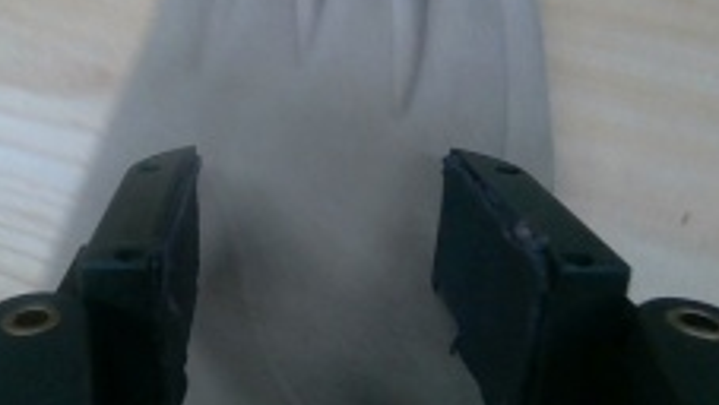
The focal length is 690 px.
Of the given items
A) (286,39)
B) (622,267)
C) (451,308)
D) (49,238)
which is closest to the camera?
(622,267)

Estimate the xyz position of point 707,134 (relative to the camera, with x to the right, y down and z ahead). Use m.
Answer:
(0.071, -0.014, 0.154)

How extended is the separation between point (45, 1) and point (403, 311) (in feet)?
0.34

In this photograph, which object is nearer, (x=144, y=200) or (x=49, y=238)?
(x=144, y=200)

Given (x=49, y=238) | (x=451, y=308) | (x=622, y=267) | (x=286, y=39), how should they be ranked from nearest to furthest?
(x=622, y=267) < (x=451, y=308) < (x=49, y=238) < (x=286, y=39)

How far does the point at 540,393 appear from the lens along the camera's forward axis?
79mm

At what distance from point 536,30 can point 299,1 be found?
0.05 metres

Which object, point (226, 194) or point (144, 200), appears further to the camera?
point (226, 194)

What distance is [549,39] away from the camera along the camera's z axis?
160 mm

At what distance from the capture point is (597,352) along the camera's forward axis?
0.259 ft

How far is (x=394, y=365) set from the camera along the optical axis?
0.404 feet

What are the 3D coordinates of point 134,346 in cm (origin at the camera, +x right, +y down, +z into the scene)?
(-2.4, 1.6, 7.2)

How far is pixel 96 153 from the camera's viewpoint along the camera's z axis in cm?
13.2

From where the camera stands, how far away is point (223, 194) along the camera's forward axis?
0.435ft

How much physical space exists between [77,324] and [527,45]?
0.12m

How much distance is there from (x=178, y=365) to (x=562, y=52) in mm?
115

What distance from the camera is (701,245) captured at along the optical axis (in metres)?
0.14

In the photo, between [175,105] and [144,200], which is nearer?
[144,200]

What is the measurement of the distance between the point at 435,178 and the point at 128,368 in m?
0.07

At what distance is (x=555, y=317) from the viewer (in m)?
0.08

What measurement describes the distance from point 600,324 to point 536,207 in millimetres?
17

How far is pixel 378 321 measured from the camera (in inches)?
4.98

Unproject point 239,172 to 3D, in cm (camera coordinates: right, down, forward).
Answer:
(-2.4, -0.6, 13.5)
